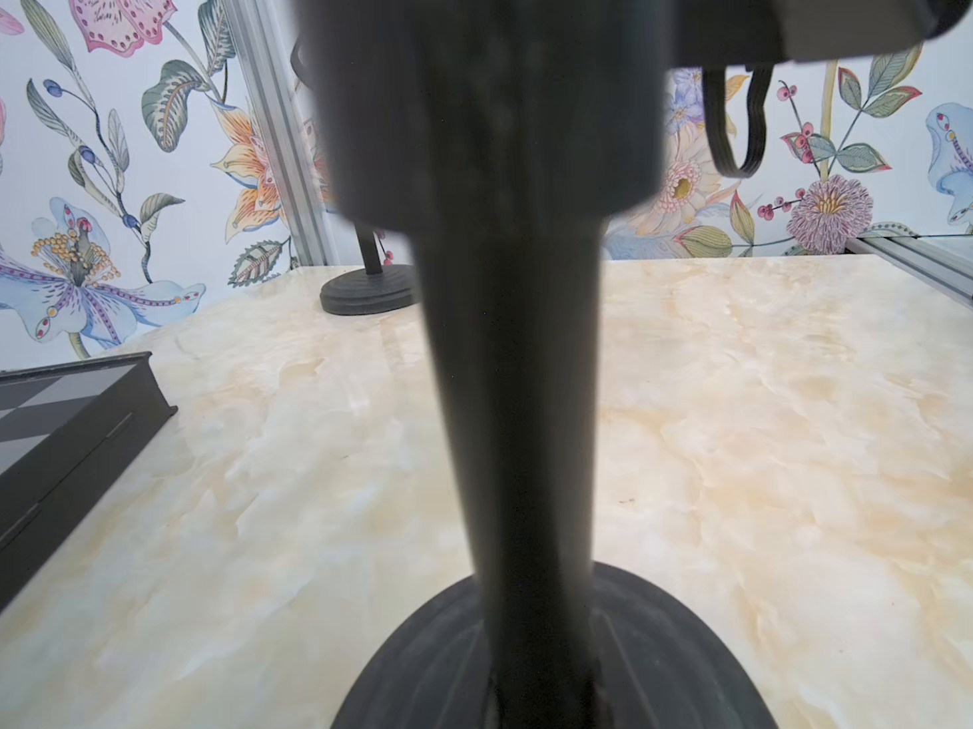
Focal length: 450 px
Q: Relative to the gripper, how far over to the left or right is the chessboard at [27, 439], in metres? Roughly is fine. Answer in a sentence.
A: Measured left/right from the fingertips, the chessboard at [27, 439] sits 0.23 m left.
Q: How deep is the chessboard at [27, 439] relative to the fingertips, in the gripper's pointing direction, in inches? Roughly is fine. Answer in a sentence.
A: In the gripper's forward direction, the gap from the tips to the chessboard at [27, 439] measures 4 in.
